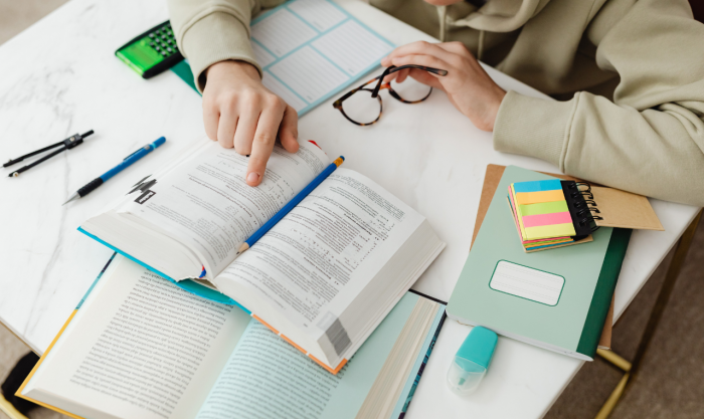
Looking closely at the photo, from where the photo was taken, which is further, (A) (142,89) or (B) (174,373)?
(A) (142,89)

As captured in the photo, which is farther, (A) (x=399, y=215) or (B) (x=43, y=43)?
(B) (x=43, y=43)

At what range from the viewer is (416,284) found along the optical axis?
61 cm

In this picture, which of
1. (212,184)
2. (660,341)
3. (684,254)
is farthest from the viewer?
(660,341)

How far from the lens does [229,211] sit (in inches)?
22.6

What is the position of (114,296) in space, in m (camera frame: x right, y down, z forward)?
(-0.29, 0.11, 0.55)

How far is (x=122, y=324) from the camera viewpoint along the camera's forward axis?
1.74ft

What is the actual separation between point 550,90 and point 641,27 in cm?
27

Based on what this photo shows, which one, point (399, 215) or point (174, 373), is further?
point (399, 215)

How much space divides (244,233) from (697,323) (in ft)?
4.43

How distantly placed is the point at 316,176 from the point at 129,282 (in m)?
0.28

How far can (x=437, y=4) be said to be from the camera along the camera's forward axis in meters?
0.76

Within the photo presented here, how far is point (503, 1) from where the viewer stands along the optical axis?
2.78ft

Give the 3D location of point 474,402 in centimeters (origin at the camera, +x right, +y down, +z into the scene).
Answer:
(14, 22, 51)

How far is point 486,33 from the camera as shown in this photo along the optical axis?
0.97 m

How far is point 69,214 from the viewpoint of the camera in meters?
0.66

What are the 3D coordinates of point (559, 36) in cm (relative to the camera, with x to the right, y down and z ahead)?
(39, -32, 86)

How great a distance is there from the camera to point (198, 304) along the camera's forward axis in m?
0.56

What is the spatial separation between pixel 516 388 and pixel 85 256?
1.86 ft

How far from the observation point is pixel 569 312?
55cm

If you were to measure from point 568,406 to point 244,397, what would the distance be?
3.25 ft

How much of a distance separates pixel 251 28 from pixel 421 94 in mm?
370

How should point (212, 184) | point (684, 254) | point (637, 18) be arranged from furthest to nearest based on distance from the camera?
point (684, 254) > point (637, 18) > point (212, 184)
